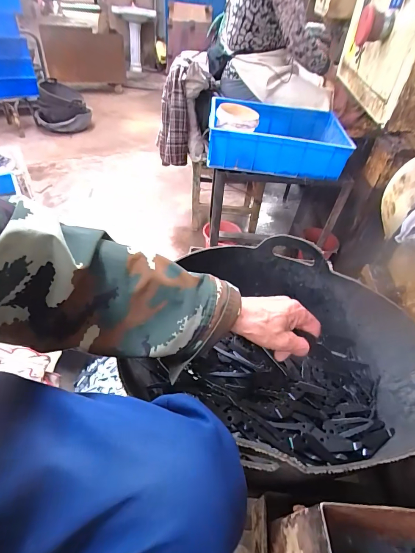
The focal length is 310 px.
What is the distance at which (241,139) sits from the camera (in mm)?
1076

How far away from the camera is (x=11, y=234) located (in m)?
0.243

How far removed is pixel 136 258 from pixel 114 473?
20.3 cm

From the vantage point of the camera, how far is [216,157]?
1.180 metres

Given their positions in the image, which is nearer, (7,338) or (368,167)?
(7,338)

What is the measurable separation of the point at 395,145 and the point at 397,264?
36.27 inches

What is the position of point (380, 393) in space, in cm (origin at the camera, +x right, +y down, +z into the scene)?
(27.0, 18.2, 47.7)

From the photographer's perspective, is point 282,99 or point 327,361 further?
point 282,99

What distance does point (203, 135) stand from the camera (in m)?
1.581

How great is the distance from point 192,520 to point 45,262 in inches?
9.11

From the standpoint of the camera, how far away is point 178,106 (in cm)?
142.7

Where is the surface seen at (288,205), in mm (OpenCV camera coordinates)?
(629, -553, 2372)

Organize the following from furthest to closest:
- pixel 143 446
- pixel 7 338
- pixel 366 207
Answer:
1. pixel 366 207
2. pixel 7 338
3. pixel 143 446

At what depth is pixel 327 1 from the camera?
164.0cm

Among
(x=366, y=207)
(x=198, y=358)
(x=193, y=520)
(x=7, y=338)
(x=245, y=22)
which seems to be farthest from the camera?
(x=366, y=207)

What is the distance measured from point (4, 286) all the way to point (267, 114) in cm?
128.2

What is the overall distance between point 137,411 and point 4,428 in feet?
0.355

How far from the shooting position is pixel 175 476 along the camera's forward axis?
205mm

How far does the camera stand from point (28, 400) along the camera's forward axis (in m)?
0.266

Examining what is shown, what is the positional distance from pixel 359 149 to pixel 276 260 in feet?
4.192

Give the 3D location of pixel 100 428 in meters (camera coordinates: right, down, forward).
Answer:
(-0.081, 0.115, 0.232)

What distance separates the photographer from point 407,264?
24.46 inches

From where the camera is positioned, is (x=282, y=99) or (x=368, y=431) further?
(x=282, y=99)
